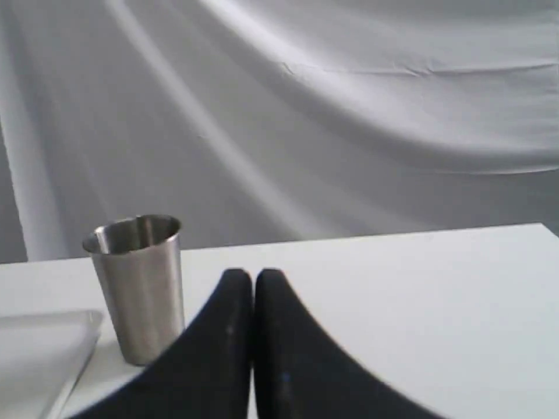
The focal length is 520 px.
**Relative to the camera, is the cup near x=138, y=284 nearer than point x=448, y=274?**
yep

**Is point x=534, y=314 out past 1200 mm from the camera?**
nope

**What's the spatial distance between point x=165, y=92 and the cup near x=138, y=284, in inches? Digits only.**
29.8

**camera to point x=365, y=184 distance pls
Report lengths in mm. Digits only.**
1198

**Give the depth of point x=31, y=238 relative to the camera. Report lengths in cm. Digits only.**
129.0

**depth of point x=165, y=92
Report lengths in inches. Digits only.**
44.3

